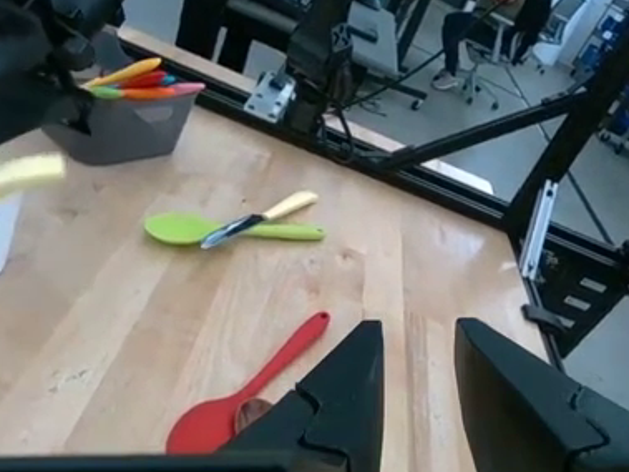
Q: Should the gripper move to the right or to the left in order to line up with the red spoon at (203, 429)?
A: left
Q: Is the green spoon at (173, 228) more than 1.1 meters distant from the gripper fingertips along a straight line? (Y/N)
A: N.
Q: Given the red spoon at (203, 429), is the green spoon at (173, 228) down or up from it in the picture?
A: up
